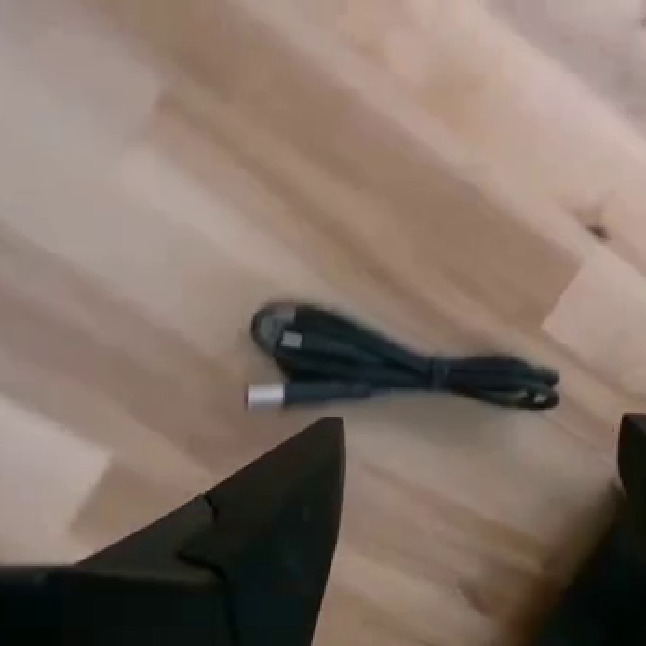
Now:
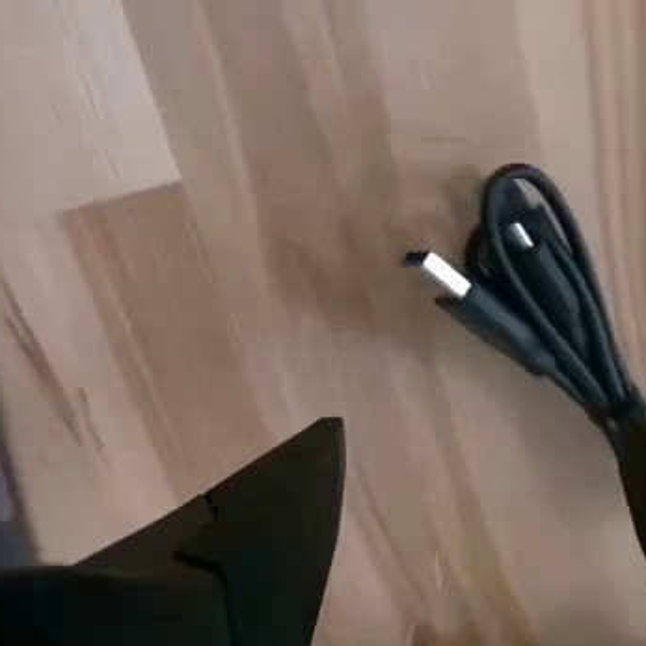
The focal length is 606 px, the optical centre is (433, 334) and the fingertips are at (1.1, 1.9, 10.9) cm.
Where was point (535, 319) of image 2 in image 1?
[336, 373]
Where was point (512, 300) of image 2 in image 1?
[316, 374]
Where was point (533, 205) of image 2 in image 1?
[291, 319]
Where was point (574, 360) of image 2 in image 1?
[379, 373]
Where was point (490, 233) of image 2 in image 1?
[274, 351]
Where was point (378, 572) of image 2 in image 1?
[403, 572]
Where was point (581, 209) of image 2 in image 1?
[318, 289]
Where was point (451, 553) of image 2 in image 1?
[436, 528]
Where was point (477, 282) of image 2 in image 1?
[289, 380]
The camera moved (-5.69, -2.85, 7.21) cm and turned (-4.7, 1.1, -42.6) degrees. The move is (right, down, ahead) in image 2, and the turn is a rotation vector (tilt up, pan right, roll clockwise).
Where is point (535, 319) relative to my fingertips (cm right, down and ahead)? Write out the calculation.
In image 1: (336, 373)
Lens distortion: small
Corrected for the turn = (336, 373) rotated by (4.7, -1.1, 42.6) degrees = (342, 247)
Parallax in x = 342 - 535 = -193 px
Pixels from centre = 342 - 433 = -91 px
Depth = (focal length * move right - pixels from centre * move ahead) / parallax = (606 * (-5.69) - (-91) * 7.21) / (-193) = (-3448.14 - (-656.11)) / (-193) = -2792.03 / (-193) = 14.5 cm
Right of the camera = (x - centre x) * depth / focal length = (535 - 433) * 14.5 / 606 = 2.4 cm
Down from the camera = (y - centre y) * depth / focal length = (319 - 334) * 14.5 / 606 = -0.4 cm
From the fingertips = (right, down, depth) - fingertips = (2.4, -0.4, 14.5) - (1.1, 1.9, 10.9) = (1.3, -2.3, 3.6) cm
Is that point where the fingertips would close? no
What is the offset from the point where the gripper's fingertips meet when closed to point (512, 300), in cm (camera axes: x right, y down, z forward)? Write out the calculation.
In image 1: (316, 374)
Lens distortion: small
Corrected for the turn = (316, 374) rotated by (4.7, -1.1, 42.6) degrees = (326, 234)
Parallax in x = 326 - 512 = -186 px
Pixels from centre = 326 - 433 = -107 px
Depth = (focal length * move right - pixels from centre * move ahead) / parallax = (606 * (-5.69) - (-107) * 7.21) / (-186) = (-3448.14 - (-771.47)) / (-186) = -2676.67 / (-186) = 14.4 cm
Right of the camera = (x - centre x) * depth / focal length = (512 - 433) * 14.4 / 606 = 1.9 cm
Down from the camera = (y - centre y) * depth / focal length = (300 - 334) * 14.4 / 606 = -0.8 cm
From the fingertips = (right, down, depth) - fingertips = (1.9, -0.8, 14.4) - (1.1, 1.9, 10.9) = (0.8, -2.7, 3.5) cm
Is that point where the fingertips would close? no
